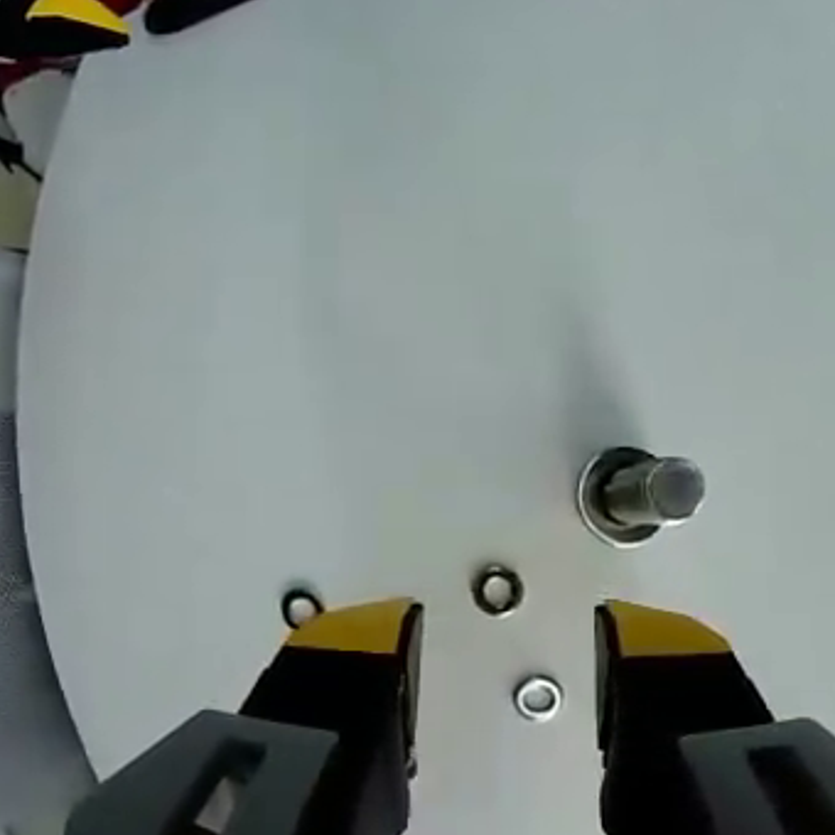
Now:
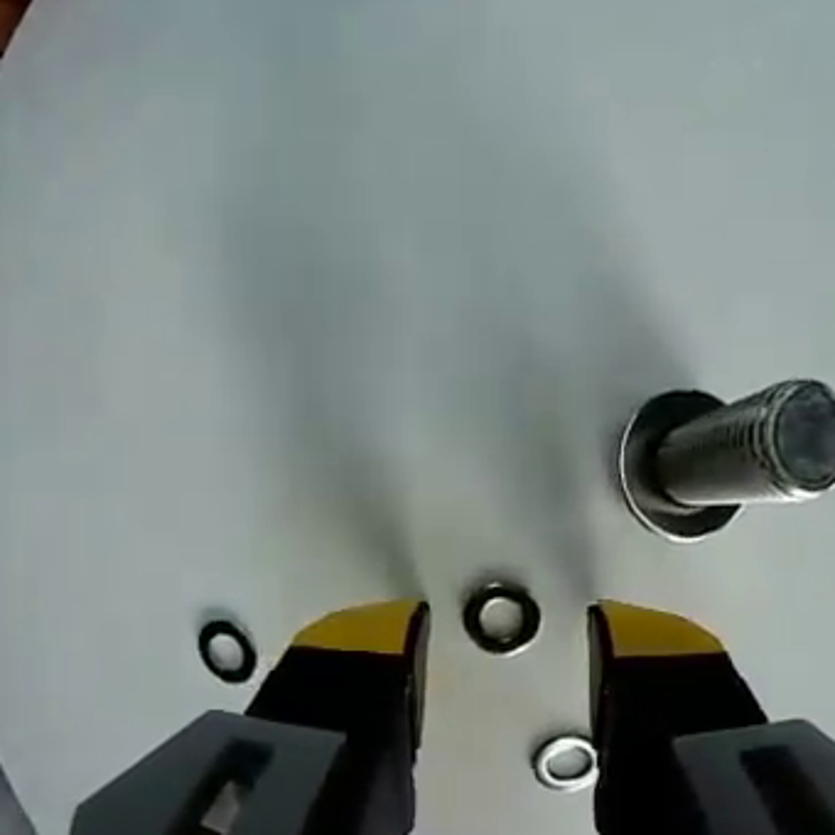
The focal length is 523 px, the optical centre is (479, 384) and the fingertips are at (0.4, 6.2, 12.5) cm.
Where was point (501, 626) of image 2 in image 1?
[497, 596]
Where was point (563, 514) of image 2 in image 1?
[542, 521]
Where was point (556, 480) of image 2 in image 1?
[537, 496]
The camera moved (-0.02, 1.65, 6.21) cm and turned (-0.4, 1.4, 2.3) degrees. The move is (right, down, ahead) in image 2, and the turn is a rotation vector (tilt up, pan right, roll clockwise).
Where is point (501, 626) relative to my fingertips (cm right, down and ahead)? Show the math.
Match in image 1: (497, 596)
Lens distortion: large, but it mostly cancels out here
Without the rotation = (497, 596) rotated by (0.4, -1.4, -2.3) degrees = (493, 591)
Shift in y = 591 - 626 = -35 px
Pixels from centre = 591 - 384 = 207 px
Depth = (focal length * move down - pixels from centre * move ahead) / shift = (523 * 1.65 - 207 * 6.21) / (-35) = (862.95 - 1285.47) / (-35) = -422.52 / (-35) = 12.1 cm
Right of the camera ≈ 0.6 cm
Down from the camera ≈ 6.0 cm
Offset = (right, down, depth) - fingertips = (0.6, 6.0, 12.1) - (0.4, 6.2, 12.5) = (0.2, -0.2, -0.4) cm
Would closing now pinch that exact spot? yes
